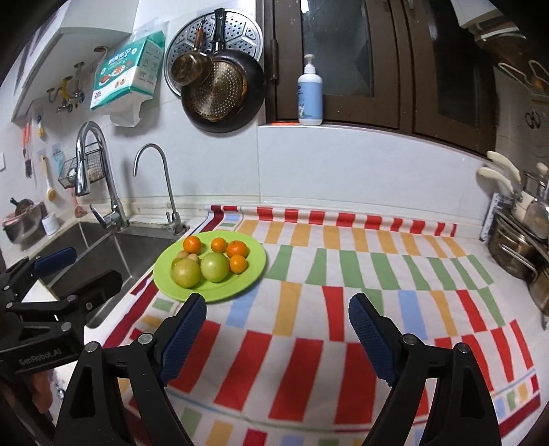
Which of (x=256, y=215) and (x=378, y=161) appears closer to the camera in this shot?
(x=378, y=161)

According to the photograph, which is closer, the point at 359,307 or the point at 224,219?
the point at 359,307

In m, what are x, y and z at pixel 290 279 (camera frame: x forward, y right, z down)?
(0.362, 0.023, 0.075)

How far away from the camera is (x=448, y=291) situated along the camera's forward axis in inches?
11.72

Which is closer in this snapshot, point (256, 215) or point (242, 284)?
point (242, 284)

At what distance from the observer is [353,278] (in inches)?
14.09

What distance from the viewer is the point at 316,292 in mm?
333

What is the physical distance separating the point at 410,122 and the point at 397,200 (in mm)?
228

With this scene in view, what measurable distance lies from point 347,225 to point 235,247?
11.61 inches

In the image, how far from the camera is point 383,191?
0.483 meters

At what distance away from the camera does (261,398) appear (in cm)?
18.3

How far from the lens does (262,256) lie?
0.393 metres

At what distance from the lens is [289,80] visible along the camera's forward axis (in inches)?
17.49

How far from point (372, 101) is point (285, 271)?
48.0 cm

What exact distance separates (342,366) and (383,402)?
7.3 centimetres

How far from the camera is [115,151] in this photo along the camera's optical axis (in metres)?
0.561

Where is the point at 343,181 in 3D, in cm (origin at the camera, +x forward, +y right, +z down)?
(49.4, 16.3, -13.5)
